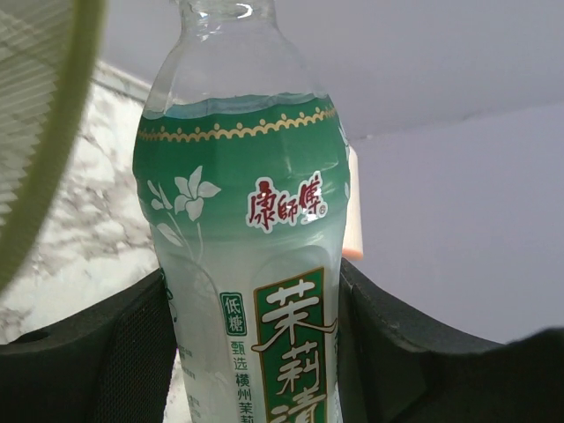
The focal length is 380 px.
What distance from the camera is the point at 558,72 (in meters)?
0.60

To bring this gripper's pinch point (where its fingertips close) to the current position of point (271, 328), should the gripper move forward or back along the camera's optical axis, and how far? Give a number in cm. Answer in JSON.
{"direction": "back", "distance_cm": 4.9}

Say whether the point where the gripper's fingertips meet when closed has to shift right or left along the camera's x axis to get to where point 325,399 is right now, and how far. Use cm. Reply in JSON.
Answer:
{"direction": "right", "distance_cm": 2.4}

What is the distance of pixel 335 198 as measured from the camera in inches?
3.82

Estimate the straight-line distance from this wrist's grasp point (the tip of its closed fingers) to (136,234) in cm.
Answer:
43.2

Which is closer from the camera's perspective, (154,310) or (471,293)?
(154,310)

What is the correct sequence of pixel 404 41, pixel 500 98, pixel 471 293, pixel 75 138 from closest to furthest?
1. pixel 75 138
2. pixel 404 41
3. pixel 500 98
4. pixel 471 293

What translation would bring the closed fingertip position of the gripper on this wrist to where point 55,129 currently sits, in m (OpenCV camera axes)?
(-0.086, -0.055, 0.010)

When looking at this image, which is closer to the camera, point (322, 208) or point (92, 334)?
point (92, 334)

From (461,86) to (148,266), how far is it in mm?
582

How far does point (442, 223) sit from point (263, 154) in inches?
31.07

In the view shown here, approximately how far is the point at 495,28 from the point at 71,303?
24.20 inches

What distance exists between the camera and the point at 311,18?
17.54 inches

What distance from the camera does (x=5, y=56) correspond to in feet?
1.34

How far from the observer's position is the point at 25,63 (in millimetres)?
423

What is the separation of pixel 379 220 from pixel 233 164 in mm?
816

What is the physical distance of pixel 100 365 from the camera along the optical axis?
69 mm

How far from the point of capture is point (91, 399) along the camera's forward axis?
0.07 metres

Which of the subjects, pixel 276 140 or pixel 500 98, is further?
pixel 500 98

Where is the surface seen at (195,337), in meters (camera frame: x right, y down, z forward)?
(-0.024, 0.035, 0.104)

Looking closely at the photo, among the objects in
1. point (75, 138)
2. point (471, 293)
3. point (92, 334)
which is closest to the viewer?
point (92, 334)

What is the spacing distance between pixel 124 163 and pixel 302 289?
493mm

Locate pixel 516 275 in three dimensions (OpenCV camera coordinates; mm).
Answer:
(441, 120, 720)

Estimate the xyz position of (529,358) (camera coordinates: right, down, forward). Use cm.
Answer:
(2.5, 1.5, 3.8)

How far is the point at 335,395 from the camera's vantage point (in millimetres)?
123

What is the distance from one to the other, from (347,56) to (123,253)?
1.347 ft

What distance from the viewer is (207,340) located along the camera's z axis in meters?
0.10
